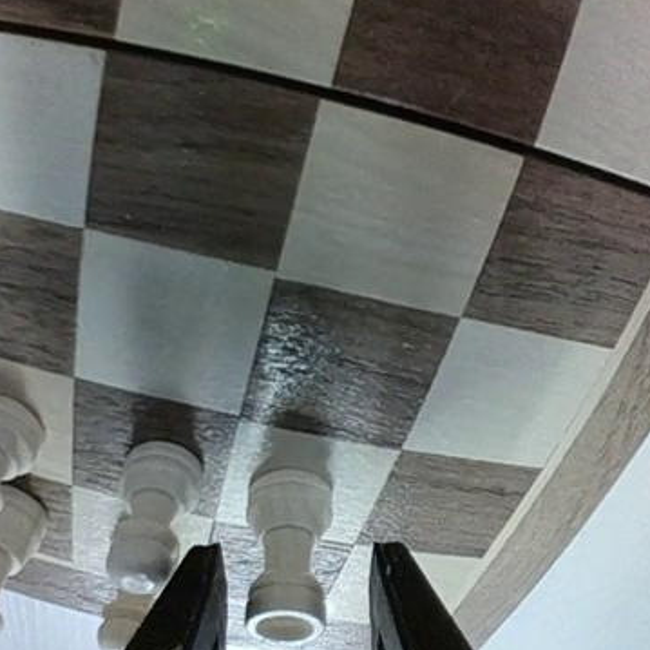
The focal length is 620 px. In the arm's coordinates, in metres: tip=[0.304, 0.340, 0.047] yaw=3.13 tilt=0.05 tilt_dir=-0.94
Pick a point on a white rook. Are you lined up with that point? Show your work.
White rook: at (285, 518)
Going straight down, the gripper lands at: (297, 571)
Error right in the picture ~ -0.003 m
Error up in the picture ~ -0.001 m
Picture right, in the arm's axes = (cos(yaw), sin(yaw)) = (cos(3.13), sin(3.13)) = (-1.000, 0.012)
Picture up, in the arm's axes = (-sin(yaw), cos(yaw)) = (-0.012, -1.000)
Move = error right * picture right + error up * picture up = -0.003 * (-1.000, 0.012) + (-0.001) * (-0.012, -1.000) = (0.003, 0.001) m
Goal = tip + move = (0.304, 0.340) + (0.003, 0.001) = (0.307, 0.341) m
Length of the move = sqrt(0.003**2 + 0.001**2) = 0.003 m
Lined up (within 0.02 m)? 0.003 < 0.02, so yes
